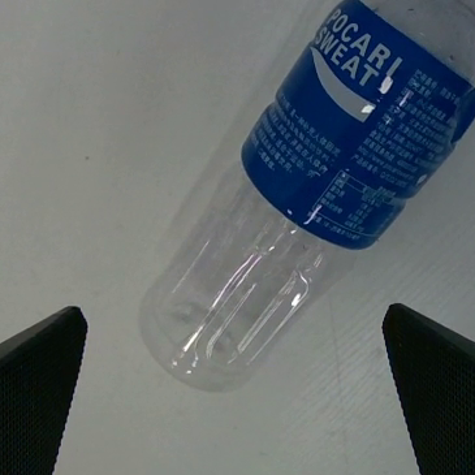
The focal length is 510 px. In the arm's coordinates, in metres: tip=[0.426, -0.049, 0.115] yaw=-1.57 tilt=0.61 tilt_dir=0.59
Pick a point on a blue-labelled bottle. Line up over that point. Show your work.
Blue-labelled bottle: at (332, 175)
Where the gripper would land: (317, 208)
Gap right in the picture ≈ 0.017 m
Gap up in the picture ≈ 0.032 m
Picture right, in the arm's axes = (cos(yaw), sin(yaw)) = (cos(-1.57), sin(-1.57)) = (0.001, -1.000)
Picture up, in the arm's axes = (-sin(yaw), cos(yaw)) = (1.000, 0.001)
Move = gap right * picture right + gap up * picture up = 0.017 * (0.001, -1.000) + 0.032 * (1.000, 0.001) = (0.032, -0.017) m
Target = tip + move = (0.426, -0.049) + (0.032, -0.017) = (0.458, -0.066) m
Length of the move = sqrt(0.032^2 + (-0.017)^2) = 0.036 m
Lined up before the move (within 0.02 m)? 0.036 >= 0.02, so no
